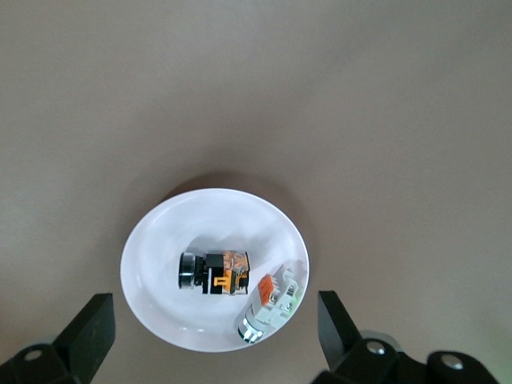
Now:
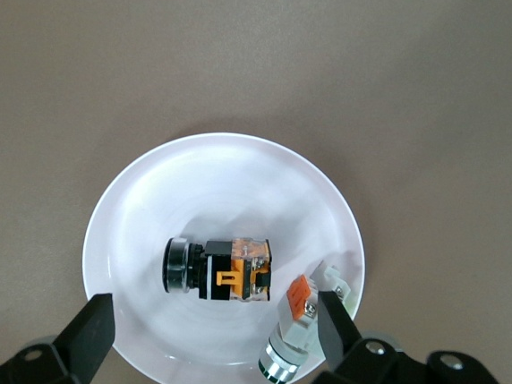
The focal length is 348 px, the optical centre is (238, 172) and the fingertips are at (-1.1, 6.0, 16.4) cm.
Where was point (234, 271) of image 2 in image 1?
[225, 276]
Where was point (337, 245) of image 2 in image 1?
[292, 256]
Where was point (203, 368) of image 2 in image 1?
[200, 332]
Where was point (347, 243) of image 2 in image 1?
[298, 255]
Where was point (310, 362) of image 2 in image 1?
[270, 330]
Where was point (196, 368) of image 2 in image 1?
[196, 333]
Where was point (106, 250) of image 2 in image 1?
[135, 258]
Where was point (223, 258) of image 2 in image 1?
[218, 269]
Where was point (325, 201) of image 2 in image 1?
[285, 228]
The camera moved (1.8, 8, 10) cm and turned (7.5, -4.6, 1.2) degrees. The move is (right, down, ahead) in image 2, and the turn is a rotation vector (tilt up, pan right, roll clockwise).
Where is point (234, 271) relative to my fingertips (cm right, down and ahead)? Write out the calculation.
Match in image 1: (225, 276)
Lens distortion: small
Without the rotation = (225, 276) rotated by (-7.5, 4.6, -1.2) degrees = (256, 328)
Shift in y = 328 - 271 = 57 px
Pixels from centre = 328 - 172 = 156 px
Depth = (focal length * move down - pixels from centre * move ahead) / shift = (348 * 8 - 156 * 10) / 57 = (2784 - 1560) / 57 = 1224 / 57 = 21.5 cm
Right of the camera = (x - centre x) * depth / focal length = (234 - 238) * 21.5 / 348 = -0.2 cm
Down from the camera = (y - centre y) * depth / focal length = (271 - 172) * 21.5 / 348 = 6.1 cm
From the fingertips = (right, down, depth) - fingertips = (-0.2, 6.1, 21.5) - (-1.1, 6.0, 16.4) = (0.9, 0.1, 5.1) cm
Between the fingers? no
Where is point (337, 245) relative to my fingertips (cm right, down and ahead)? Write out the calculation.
Match in image 1: (292, 256)
Lens distortion: small
Without the rotation = (292, 256) rotated by (-7.5, 4.6, -1.2) degrees = (326, 306)
Shift in y = 306 - 245 = 61 px
Pixels from centre = 306 - 172 = 134 px
Depth = (focal length * move down - pixels from centre * move ahead) / shift = (348 * 8 - 134 * 10) / 61 = (2784 - 1340) / 61 = 1444 / 61 = 23.7 cm
Right of the camera = (x - centre x) * depth / focal length = (337 - 238) * 23.7 / 348 = 6.7 cm
Down from the camera = (y - centre y) * depth / focal length = (245 - 172) * 23.7 / 348 = 5.0 cm
From the fingertips = (right, down, depth) - fingertips = (6.7, 5.0, 23.7) - (-1.1, 6.0, 16.4) = (7.8, -1.0, 7.3) cm
Between the fingers? no
